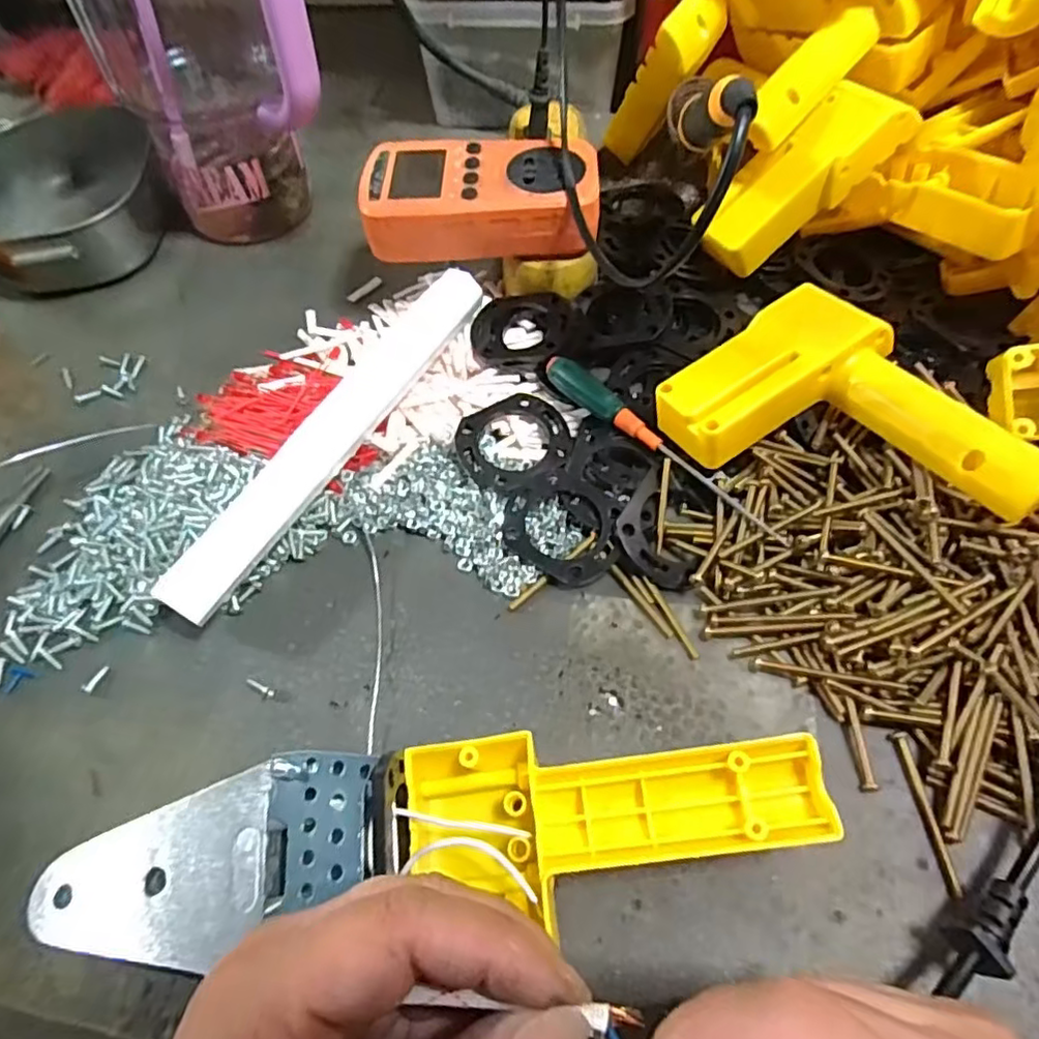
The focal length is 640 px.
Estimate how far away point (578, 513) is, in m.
0.300
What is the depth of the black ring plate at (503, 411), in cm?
32.8
